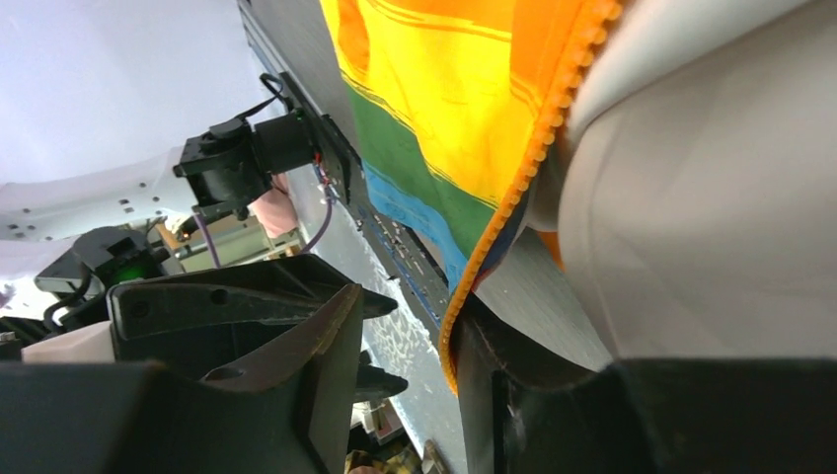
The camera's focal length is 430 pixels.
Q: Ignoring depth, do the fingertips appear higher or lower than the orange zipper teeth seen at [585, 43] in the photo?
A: Lower
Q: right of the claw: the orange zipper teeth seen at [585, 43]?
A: Yes
